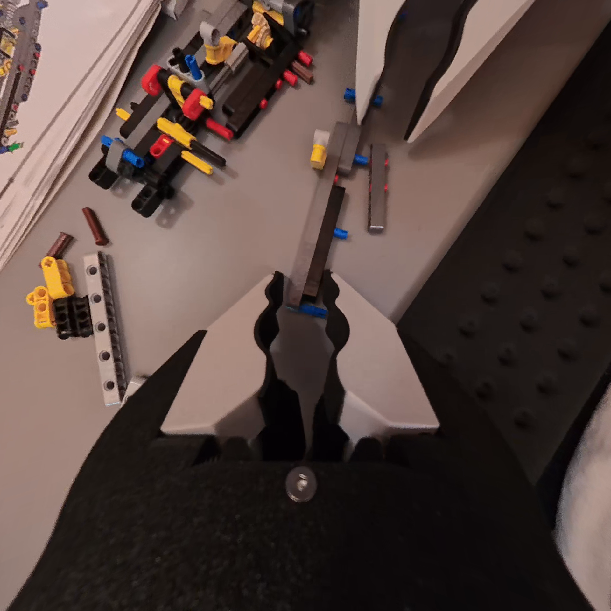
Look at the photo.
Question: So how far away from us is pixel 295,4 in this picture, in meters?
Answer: 0.146 m.

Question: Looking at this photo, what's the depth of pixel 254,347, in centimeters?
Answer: 8.7 cm.

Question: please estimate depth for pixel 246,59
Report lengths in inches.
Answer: 6.4 in.

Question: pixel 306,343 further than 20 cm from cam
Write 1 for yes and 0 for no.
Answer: 0

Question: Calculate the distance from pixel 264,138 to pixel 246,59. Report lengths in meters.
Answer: 0.053 m.

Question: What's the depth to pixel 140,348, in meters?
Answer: 0.148 m.

